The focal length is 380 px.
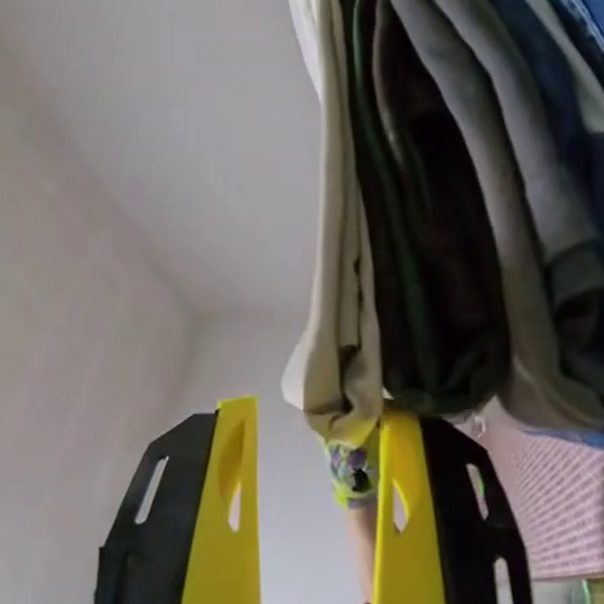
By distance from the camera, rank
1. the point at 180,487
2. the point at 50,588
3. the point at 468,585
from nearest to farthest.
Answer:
the point at 468,585, the point at 180,487, the point at 50,588

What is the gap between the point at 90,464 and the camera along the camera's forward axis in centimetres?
191.5

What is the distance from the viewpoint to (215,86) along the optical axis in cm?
146.8

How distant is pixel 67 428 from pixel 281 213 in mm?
1635

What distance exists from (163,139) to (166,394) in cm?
166.7

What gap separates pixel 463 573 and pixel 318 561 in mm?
2037

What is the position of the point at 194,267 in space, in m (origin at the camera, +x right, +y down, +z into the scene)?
(-0.687, -0.241, 2.424)

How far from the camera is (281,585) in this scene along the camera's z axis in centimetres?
162.0

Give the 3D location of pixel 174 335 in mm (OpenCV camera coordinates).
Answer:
(-906, 211, 2620)

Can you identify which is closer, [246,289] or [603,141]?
[603,141]

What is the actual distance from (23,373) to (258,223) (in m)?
1.44

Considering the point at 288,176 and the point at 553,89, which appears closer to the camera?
the point at 553,89

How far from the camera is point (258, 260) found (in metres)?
2.30

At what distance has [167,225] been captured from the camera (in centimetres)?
214.7

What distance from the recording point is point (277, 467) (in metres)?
2.04

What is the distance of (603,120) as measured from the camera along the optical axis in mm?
78

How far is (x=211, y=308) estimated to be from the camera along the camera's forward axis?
2.78m

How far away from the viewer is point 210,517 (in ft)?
0.23

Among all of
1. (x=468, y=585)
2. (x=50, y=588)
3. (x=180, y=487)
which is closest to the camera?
(x=468, y=585)

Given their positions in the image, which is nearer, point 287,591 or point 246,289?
point 287,591

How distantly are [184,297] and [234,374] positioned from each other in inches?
26.31

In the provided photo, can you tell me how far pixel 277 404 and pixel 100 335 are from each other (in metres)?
1.16

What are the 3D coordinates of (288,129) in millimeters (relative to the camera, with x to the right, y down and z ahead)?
(-62, -745, 1594)
